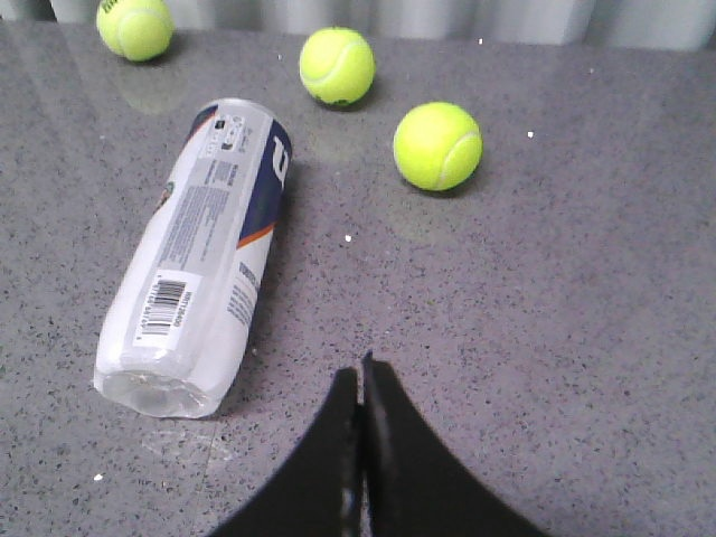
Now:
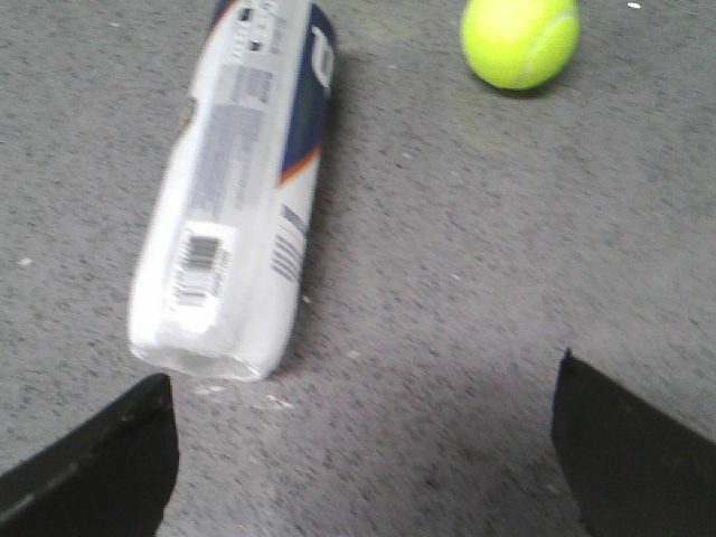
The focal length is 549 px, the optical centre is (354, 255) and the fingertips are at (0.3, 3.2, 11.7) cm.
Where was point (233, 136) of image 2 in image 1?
[202, 208]
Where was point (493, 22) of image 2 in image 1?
[416, 138]
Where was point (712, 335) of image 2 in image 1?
[599, 375]
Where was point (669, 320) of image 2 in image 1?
[564, 364]
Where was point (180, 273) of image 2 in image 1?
[148, 309]
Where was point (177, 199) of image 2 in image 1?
[150, 254]
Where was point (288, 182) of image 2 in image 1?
[246, 246]
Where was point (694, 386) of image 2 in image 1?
[586, 415]
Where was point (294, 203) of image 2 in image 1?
[251, 262]
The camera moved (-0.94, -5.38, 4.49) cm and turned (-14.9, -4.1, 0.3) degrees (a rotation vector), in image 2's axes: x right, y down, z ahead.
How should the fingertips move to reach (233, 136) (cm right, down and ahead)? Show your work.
In image 1: (202, 208)
Lens distortion: small
Without the rotation = (202, 208) rotated by (14.9, 4.1, -0.3) degrees = (236, 60)
Shift in y = 60 - 136 = -76 px
Pixels from centre = 60 - 255 = -195 px
Depth = (focal length * move down - pixels from centre * move ahead) / shift = (549 * (-5.38) - (-195) * 4.49) / (-76) = (-2953.62 - (-875.55)) / (-76) = -2078.07 / (-76) = 27.3 cm
Right of the camera = (x - centre x) * depth / focal length = (233 - 354) * 27.3 / 549 = -6.0 cm
Down from the camera = (y - centre y) * depth / focal length = (136 - 255) * 27.3 / 549 = -5.9 cm
Offset = (right, down, depth) - fingertips = (-6.0, -5.9, 27.3) - (0.3, 3.2, 11.7) = (-6.3, -9.1, 15.6) cm
If I closed now, would that point be between the fingertips? no
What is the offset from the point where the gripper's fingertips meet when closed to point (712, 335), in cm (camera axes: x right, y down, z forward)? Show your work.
In image 1: (599, 375)
Lens distortion: small
Without the rotation = (599, 375) rotated by (14.9, 4.1, -0.3) degrees = (642, 231)
Shift in y = 231 - 335 = -104 px
Pixels from centre = 231 - 255 = -24 px
Depth = (focal length * move down - pixels from centre * move ahead) / shift = (549 * (-5.38) - (-24) * 4.49) / (-104) = (-2953.62 - (-107.76)) / (-104) = -2845.86 / (-104) = 27.4 cm
Right of the camera ≈ 17.7 cm
Down from the camera ≈ 3.9 cm
Offset = (right, down, depth) - fingertips = (17.7, 3.9, 27.4) - (0.3, 3.2, 11.7) = (17.4, 0.7, 15.7) cm
If I closed now, would that point be between the fingertips? no
